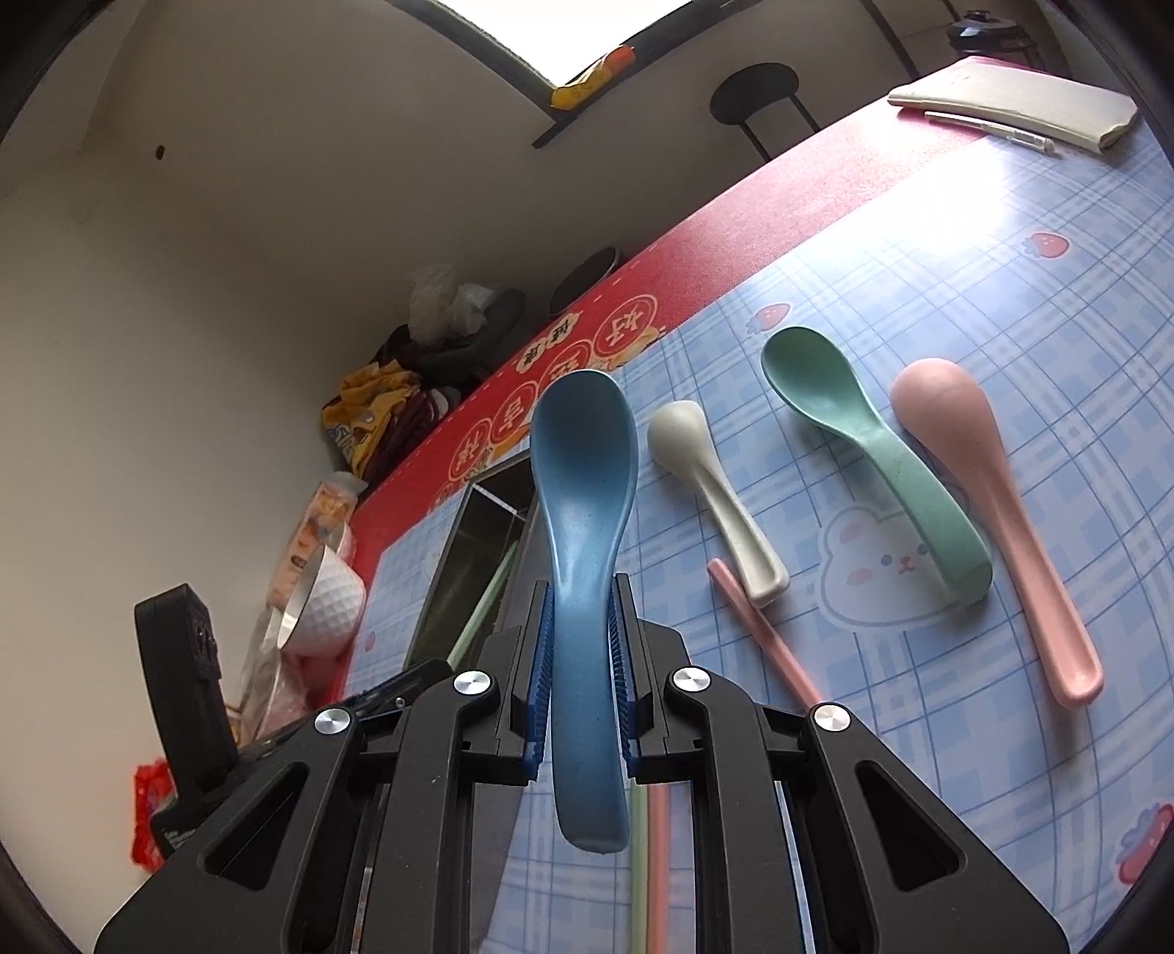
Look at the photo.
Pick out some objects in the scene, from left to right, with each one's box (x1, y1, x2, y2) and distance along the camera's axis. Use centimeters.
1. white textured cup: [277, 546, 366, 658], 42.8 cm
2. yellow cloth: [321, 361, 420, 477], 98.2 cm
3. gray utensil box: [405, 452, 551, 950], 31.9 cm
4. green chopstick: [447, 541, 517, 671], 29.6 cm
5. black stool: [547, 247, 627, 322], 98.9 cm
6. white spoon: [647, 401, 790, 608], 21.3 cm
7. pink chopstick: [707, 558, 825, 710], 13.8 cm
8. green spoon: [761, 326, 992, 605], 18.1 cm

